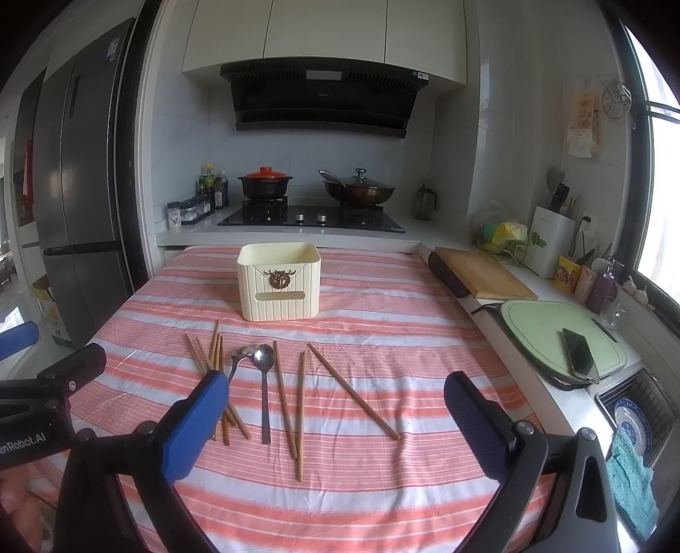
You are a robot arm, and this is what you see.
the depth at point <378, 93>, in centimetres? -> 95 centimetres.
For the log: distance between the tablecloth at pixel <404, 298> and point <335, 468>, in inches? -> 18 inches.
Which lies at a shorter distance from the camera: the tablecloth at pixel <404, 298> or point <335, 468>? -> Point <335, 468>.
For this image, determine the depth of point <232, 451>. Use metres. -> 0.26 metres.
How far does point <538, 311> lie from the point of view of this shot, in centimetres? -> 48 centimetres.
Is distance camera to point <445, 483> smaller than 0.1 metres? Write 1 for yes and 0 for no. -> 0
